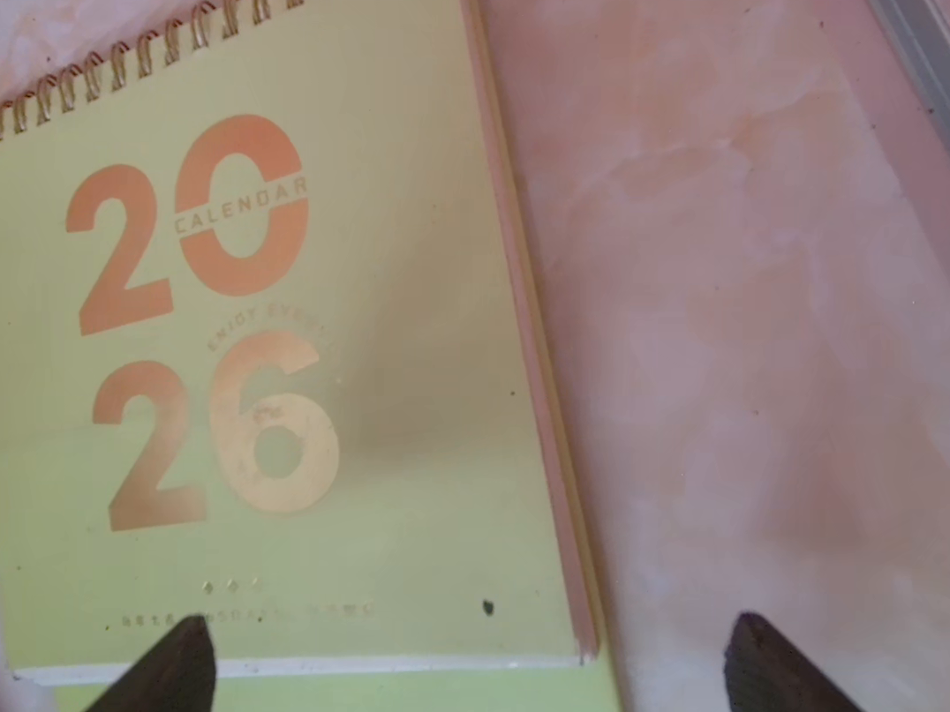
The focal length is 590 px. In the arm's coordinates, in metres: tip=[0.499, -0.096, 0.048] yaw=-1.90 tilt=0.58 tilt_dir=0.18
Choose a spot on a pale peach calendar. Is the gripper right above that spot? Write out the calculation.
Pale peach calendar: pixel (275, 448)
Where the gripper would land: (499, 600)
Offset right in the picture ≈ -0.052 m
Offset up in the picture ≈ 0.025 m
Picture right, in the arm's axes = (cos(yaw), sin(yaw)) = (cos(-1.90), sin(-1.90)) = (-0.323, -0.946)
Picture up, in the arm's axes = (-sin(yaw), cos(yaw)) = (0.946, -0.323)
Move = offset right × picture right + offset up × picture up = -0.052 × (-0.323, -0.946) + 0.025 × (0.946, -0.323) = (0.040, 0.041) m
Target = tip + move = (0.499, -0.096) + (0.040, 0.041) = (0.539, -0.055) m
Distance to move = √(0.040² + 0.041²) = 0.057 m
Lined up (within 0.02 m)? 0.057 ≥ 0.02, so no
